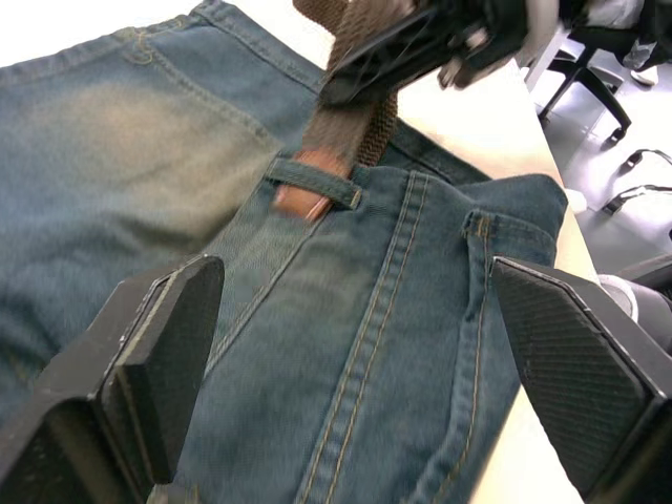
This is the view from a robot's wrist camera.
distant one of the point at x=161, y=295, the point at x=432, y=324 = point at x=432, y=324
depth at the point at x=338, y=55 (centimetres) = 19
sensor-to-point at x=238, y=82 distance (centimetres) = 28
farthest of the point at x=327, y=273 and the point at x=520, y=323 = point at x=327, y=273
